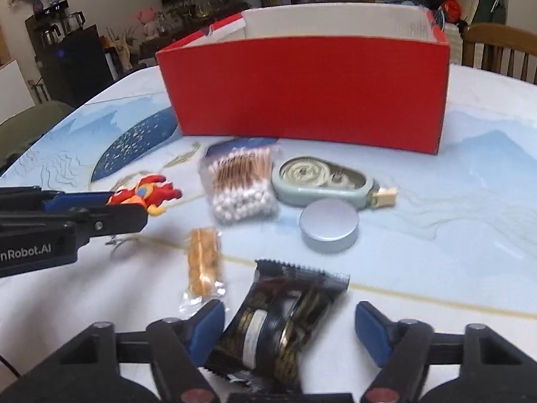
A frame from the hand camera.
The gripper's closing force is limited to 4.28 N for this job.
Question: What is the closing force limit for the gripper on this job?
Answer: The closing force limit is 4.28 N.

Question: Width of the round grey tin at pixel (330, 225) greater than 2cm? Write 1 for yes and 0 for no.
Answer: 1

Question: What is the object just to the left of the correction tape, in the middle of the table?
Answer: It is a clear plastic pack of cotton swabs.

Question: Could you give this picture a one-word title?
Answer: Tabletop

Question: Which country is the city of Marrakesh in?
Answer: Marrakesh is in Morocco.

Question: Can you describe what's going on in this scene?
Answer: A table with a pale blue and white landscape-patterned cover holds several small items, including wrapped snacks, cotton swabs, a correction tape and a round tin, with an open red box behind them. Black gripper jaws with blue pads reach in from the bottom, and another dark robot arm on the left is by a small red and orange toy.

